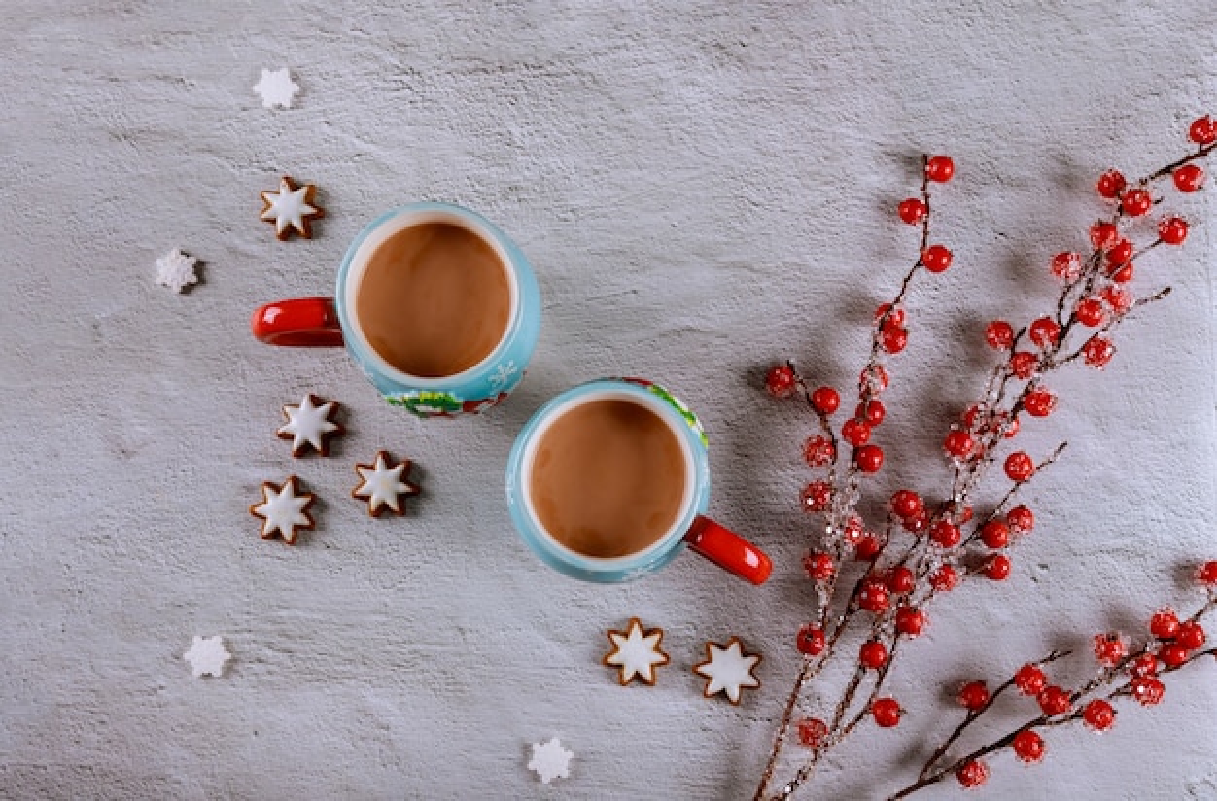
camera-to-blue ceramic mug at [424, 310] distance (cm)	75
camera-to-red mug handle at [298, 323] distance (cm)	73
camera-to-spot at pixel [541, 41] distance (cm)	83
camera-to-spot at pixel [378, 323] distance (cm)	75
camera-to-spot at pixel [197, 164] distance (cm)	84
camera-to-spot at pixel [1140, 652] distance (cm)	82
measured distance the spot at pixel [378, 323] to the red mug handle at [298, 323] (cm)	4
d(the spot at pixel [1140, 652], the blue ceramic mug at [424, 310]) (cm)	39
